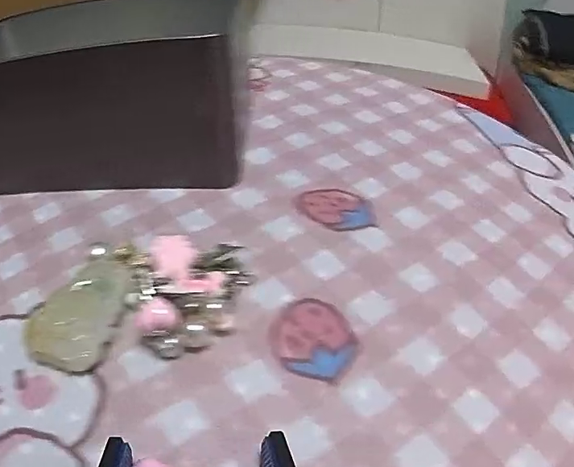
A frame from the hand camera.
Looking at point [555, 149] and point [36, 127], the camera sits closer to point [36, 127].
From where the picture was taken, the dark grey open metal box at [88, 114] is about 19 cm away.
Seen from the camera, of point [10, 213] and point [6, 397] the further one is point [10, 213].
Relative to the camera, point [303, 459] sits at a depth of 12 cm.
